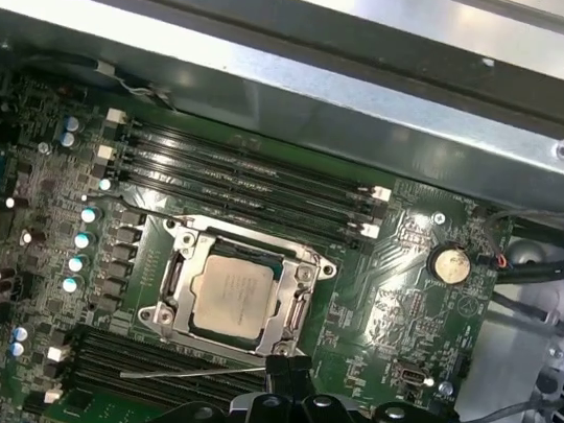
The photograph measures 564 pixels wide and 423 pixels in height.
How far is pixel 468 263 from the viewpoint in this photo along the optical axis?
0.782 feet

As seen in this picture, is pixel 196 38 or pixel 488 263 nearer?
pixel 196 38

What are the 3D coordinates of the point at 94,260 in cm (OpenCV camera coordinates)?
(-10.9, 2.8, 23.4)

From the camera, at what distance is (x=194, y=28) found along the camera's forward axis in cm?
8.6

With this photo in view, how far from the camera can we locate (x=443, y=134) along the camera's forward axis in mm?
90

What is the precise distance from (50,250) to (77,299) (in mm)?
33

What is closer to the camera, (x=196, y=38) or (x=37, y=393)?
(x=196, y=38)

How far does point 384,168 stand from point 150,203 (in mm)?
131

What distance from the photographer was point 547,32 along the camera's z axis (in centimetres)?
26.6

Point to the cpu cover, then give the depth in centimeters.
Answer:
[170,286], 23.3 centimeters

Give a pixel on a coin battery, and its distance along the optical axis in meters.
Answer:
[449, 262], 0.238 meters

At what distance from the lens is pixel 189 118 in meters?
0.232

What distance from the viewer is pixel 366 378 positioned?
9.67 inches

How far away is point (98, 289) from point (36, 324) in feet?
0.143

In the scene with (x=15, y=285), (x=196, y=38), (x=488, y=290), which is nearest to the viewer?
(x=196, y=38)

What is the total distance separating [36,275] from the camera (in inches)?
9.18

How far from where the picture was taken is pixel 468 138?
90mm

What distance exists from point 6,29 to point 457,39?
247 millimetres

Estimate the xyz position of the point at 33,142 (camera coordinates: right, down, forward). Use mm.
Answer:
(-143, -40, 230)

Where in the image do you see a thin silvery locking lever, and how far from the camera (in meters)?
(190, 374), 0.238 meters
